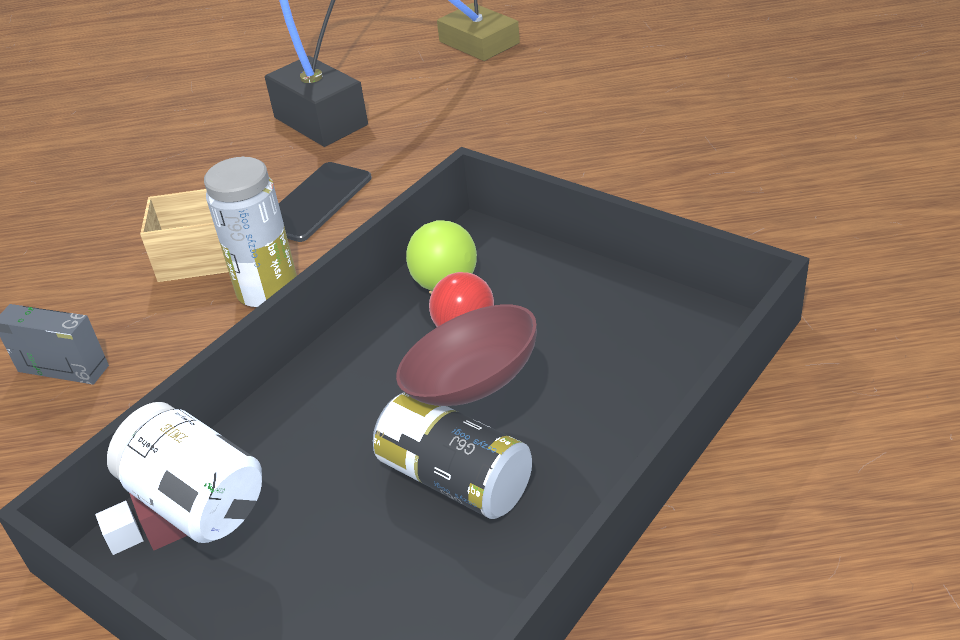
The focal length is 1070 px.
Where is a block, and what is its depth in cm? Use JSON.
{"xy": [119, 527], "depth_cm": 86.6}
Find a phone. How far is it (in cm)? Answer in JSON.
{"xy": [320, 198], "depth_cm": 124.0}
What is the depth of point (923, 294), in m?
1.035
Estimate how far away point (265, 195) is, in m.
1.033
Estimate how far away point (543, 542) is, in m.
0.849
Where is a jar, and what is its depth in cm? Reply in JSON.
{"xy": [249, 228], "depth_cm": 103.8}
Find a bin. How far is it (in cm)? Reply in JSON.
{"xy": [181, 243], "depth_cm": 113.1}
